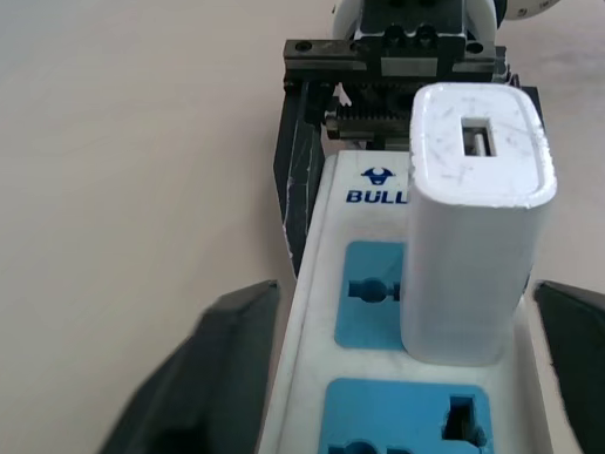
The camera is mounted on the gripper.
Operator: Please work out how wide the white charger at pixel [477, 225] is. No need to be exact.
Robot: approximately 2 cm
Operator: Work out how long the white charger at pixel [477, 225] is. No need to be exact.
Robot: approximately 6 cm
Operator: Where along the depth axis is the white charger at pixel [477, 225], counting from the camera? No need to be exact.
Robot: approximately 7 cm
